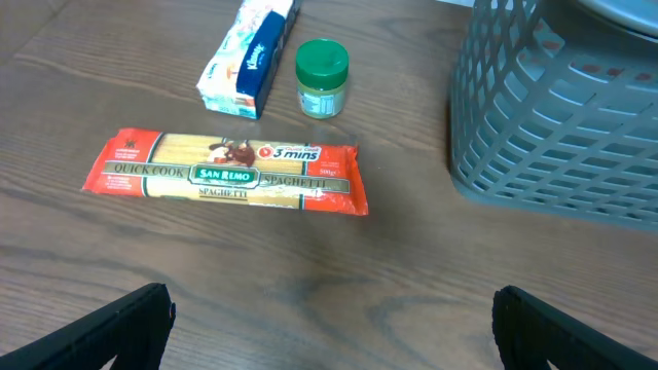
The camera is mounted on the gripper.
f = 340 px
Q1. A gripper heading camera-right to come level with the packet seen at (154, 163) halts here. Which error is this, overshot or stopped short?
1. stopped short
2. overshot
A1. 2

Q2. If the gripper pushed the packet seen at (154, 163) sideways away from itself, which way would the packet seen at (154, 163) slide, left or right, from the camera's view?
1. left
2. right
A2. 1

